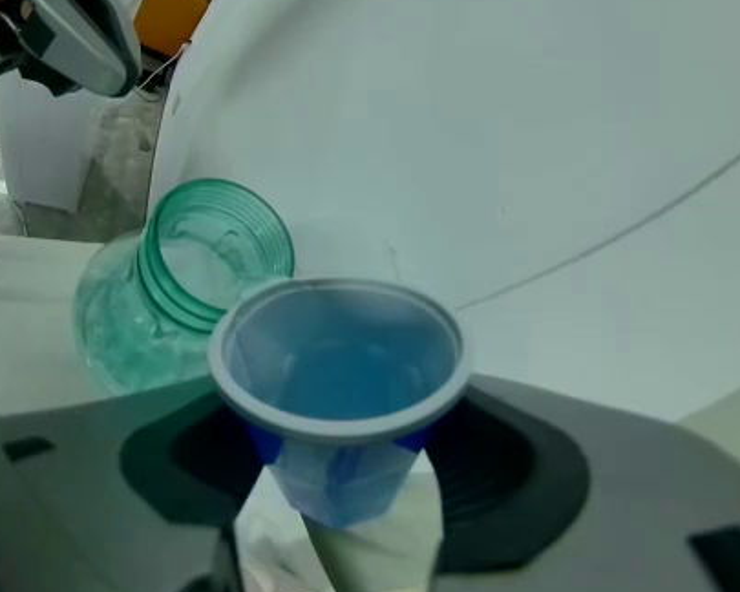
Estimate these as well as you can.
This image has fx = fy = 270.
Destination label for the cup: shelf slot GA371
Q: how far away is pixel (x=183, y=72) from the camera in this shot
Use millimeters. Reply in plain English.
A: I'd estimate 760 mm.
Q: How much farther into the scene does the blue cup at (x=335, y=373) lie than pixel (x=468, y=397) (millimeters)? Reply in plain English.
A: About 38 mm.
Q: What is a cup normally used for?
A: Holding drinks
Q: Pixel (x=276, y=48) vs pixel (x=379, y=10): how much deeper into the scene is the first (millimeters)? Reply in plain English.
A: Close to 113 mm.
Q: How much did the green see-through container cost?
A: The photo doesn't show its price, so I can't tell.
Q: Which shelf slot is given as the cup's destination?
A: Shelf slot GA371
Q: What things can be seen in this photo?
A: A blue cup held by a gripper, a clear green wide-mouthed container, a pale surface, and part of some equipment in the corner.
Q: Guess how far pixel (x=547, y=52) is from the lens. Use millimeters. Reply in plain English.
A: It's about 117 mm away.
